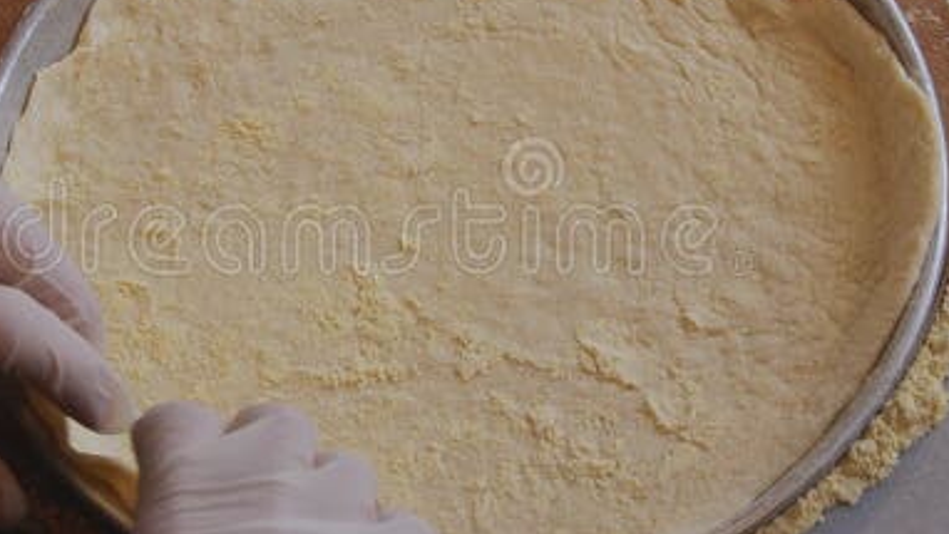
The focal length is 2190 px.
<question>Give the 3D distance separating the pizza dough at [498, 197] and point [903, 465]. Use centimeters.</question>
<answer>15.6 cm</answer>
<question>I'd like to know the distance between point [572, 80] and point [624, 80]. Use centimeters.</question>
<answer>1.7 cm</answer>
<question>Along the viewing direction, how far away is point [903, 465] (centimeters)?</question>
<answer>70.4 cm</answer>
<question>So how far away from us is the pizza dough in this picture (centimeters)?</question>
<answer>70.6 cm</answer>
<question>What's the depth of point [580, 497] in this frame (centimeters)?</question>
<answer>66.6 cm</answer>
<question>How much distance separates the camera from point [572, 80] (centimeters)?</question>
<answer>72.3 cm</answer>
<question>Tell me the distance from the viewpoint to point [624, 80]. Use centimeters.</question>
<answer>72.1 cm</answer>
